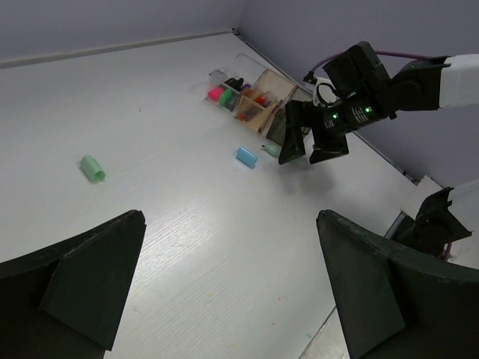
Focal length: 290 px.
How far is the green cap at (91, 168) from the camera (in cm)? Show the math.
Actual size ≈ 4.3 cm
Edge pixels: (83, 157), (100, 180)
Apparent size = √((100 − 83)² + (180 − 157)²) = 29 px
Distance from the camera = focal length × actual size ÷ apparent size = 290 × 4.3 ÷ 29 = 43.0 cm
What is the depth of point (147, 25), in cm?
70.7
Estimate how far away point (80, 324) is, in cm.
9.2
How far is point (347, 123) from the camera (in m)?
0.481
